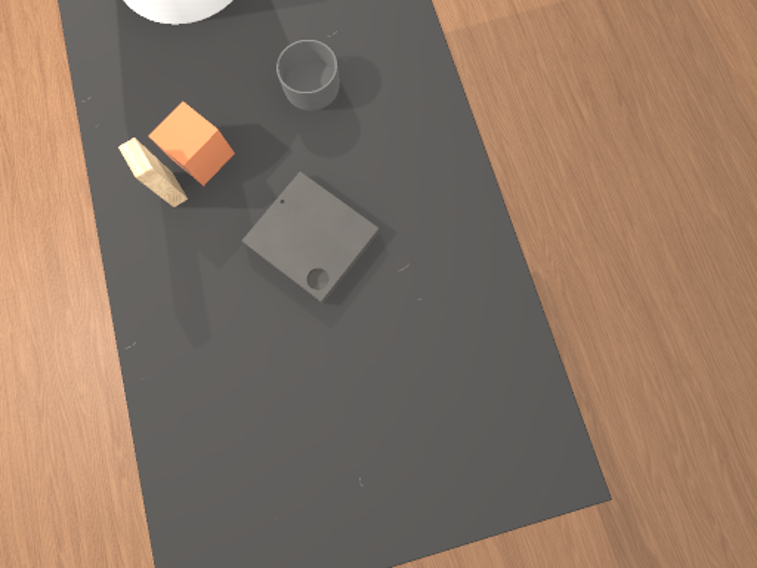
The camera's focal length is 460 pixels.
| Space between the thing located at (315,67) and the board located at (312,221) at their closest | 9 centimeters |
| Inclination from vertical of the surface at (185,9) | 2° |
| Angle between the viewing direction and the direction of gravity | 11° |
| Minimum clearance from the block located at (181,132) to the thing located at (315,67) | 10 centimeters |
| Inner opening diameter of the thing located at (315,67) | 7 centimeters |
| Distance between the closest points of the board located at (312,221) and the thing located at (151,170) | 10 centimeters |
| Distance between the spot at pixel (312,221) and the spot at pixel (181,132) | 18 centimeters |
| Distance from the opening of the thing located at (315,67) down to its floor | 4 centimeters |
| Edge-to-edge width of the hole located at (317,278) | 3 centimeters |
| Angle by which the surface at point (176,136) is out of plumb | 90° |
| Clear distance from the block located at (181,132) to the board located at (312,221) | 9 centimeters |
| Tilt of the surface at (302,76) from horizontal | 0° |
